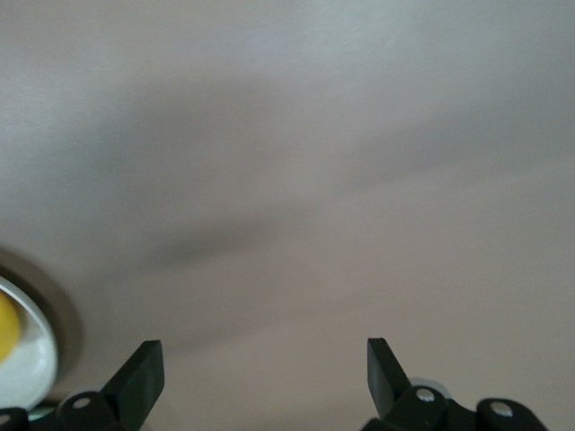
Give the depth of the spot at [529, 171] relative to the camera.
31 centimetres
Estimate the distance that separates the spot at [527, 182] and the point at [4, 327].
49 centimetres
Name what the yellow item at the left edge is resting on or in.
A round white dish
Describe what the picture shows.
A wrist camera looks down at a plain, pale, softly shadowed surface, with two black gripper fingers at the bottom and part of a white dish holding something yellow at the left edge.
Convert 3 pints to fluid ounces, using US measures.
48 fluid ounces
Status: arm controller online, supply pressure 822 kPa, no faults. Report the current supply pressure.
822 kPa
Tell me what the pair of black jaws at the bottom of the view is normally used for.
Gripping and picking up objects
